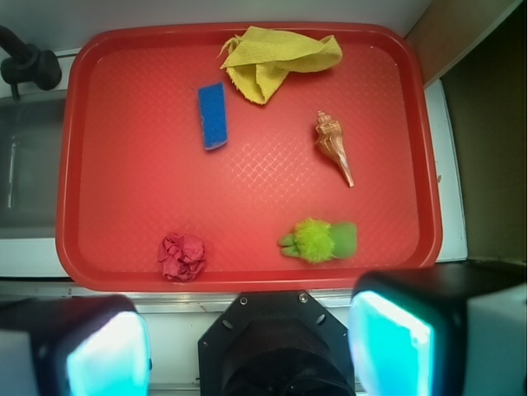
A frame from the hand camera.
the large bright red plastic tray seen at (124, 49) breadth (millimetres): 407
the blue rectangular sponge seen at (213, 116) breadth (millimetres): 27
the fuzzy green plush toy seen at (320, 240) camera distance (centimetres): 25.7
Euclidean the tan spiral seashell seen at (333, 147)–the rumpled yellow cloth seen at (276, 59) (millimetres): 108
